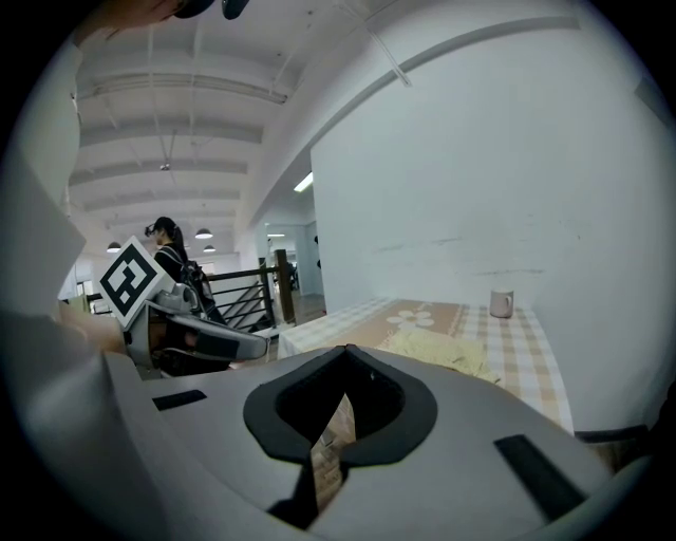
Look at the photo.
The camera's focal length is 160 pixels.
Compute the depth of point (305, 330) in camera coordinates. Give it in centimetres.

58.7 centimetres

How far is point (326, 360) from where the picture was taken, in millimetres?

85 millimetres

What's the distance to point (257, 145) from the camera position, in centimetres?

262.3 centimetres

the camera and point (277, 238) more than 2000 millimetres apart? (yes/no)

yes

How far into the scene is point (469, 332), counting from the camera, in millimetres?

379 millimetres

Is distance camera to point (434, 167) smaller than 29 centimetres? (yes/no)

no

